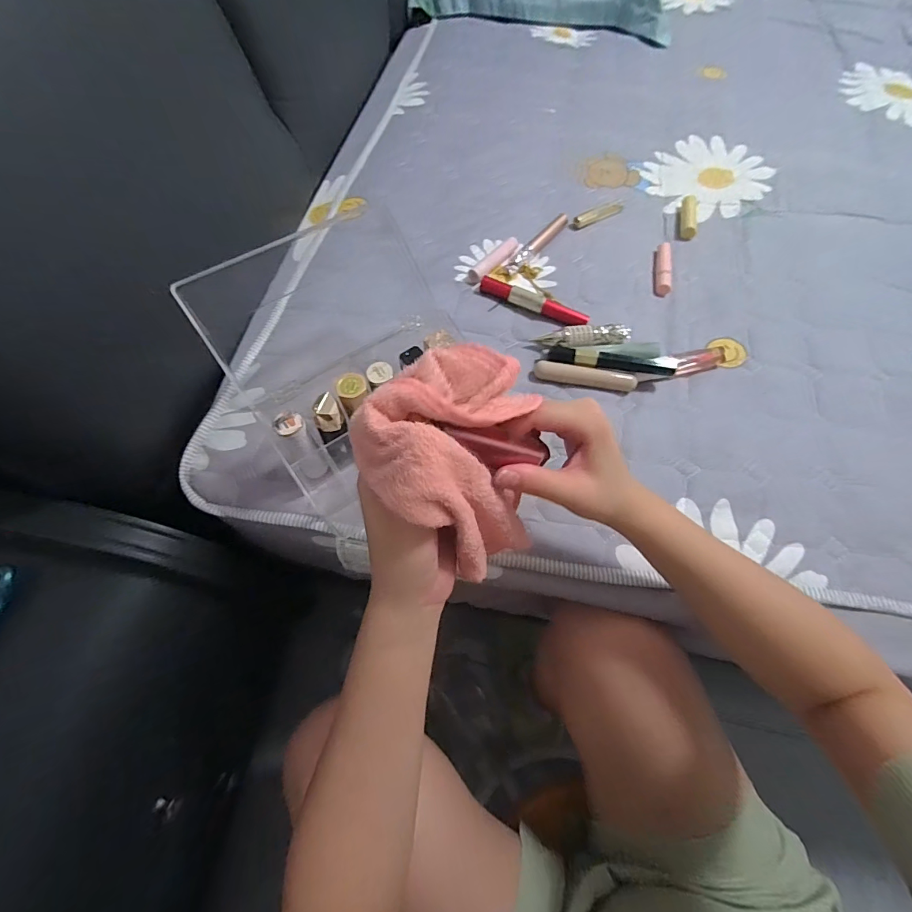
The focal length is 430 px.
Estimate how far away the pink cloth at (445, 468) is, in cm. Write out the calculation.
Edges: (458, 343), (458, 580)
Real span ≈ 13.2 cm
Span in the image = 580 - 343 = 237 px
Distance = focal length * real span / span in the image = 430 * 13.2 / 237 = 23.9 cm
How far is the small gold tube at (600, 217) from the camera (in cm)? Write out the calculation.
Edges: (570, 226), (623, 204)
Real span ≈ 7.5 cm
Span in the image = sqrt((623 - 570)^2 + (226 - 204)^2) = 57 px
Distance = focal length * real span / span in the image = 430 * 7.5 / 57 = 56.6 cm
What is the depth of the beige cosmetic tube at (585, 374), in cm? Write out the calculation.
Edges: (532, 369), (637, 385)
Real span ≈ 10.9 cm
Span in the image = sqrt((637 - 532)^2 + (385 - 369)^2) = 106 px
Distance = focal length * real span / span in the image = 430 * 10.9 / 106 = 44.2 cm
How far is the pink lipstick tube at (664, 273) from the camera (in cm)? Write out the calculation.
Edges: (663, 242), (663, 297)
Real span ≈ 6.8 cm
Span in the image = 297 - 242 = 55 px
Distance = focal length * real span / span in the image = 430 * 6.8 / 55 = 53.2 cm
